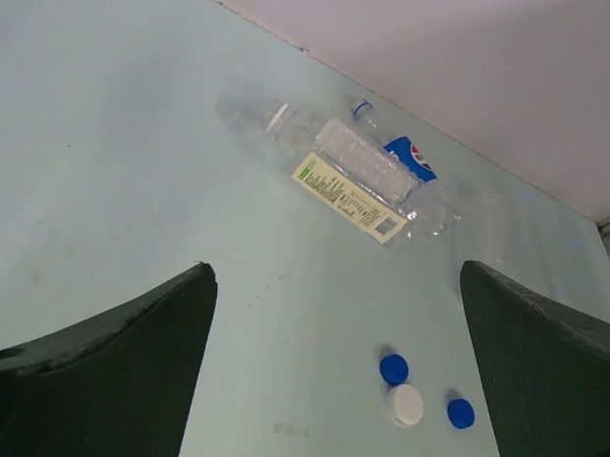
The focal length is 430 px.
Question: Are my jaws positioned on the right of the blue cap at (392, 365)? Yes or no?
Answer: no

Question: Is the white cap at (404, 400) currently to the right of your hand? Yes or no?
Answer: yes

